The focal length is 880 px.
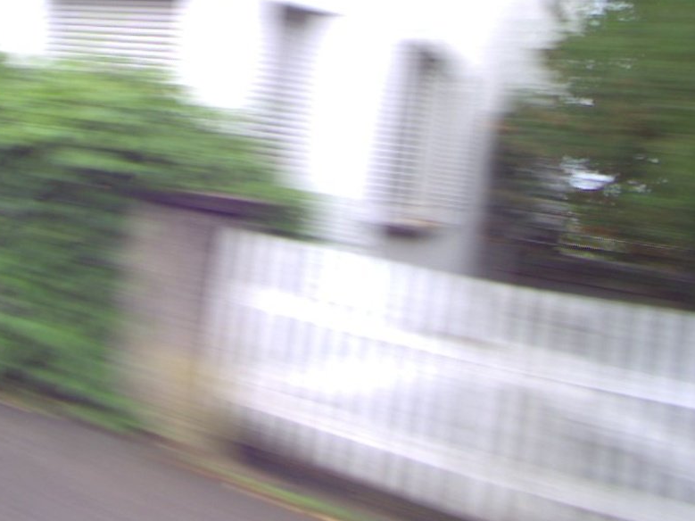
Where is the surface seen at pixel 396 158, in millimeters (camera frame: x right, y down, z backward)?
(357, -768, -7004)

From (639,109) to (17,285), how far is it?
8.18m

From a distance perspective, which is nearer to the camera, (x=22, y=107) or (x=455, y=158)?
(x=22, y=107)

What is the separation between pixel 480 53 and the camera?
9.47 m

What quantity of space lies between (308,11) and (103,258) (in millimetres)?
3000

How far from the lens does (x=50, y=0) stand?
6.75 meters

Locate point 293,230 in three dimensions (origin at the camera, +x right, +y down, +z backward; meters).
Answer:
(-0.29, -0.15, -4.60)

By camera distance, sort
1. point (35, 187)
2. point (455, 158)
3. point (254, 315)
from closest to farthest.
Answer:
1. point (254, 315)
2. point (35, 187)
3. point (455, 158)

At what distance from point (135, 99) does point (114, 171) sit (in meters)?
0.54

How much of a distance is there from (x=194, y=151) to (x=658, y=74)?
8.37 feet

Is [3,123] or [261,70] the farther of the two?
[261,70]

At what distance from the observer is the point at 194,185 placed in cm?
454

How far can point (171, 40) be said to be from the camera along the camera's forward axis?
21.0 feet

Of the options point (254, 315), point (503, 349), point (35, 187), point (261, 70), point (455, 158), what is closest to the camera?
point (503, 349)

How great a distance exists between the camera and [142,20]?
6.46m

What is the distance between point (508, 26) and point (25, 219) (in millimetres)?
7338

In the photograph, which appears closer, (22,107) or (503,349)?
(503,349)

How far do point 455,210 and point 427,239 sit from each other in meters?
0.80

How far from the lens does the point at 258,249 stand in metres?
4.36

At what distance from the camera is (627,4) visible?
3.44 m

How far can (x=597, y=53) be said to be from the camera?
3657 millimetres

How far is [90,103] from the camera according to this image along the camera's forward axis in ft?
15.4

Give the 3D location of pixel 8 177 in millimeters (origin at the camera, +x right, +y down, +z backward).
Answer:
(-1915, -444, -4727)
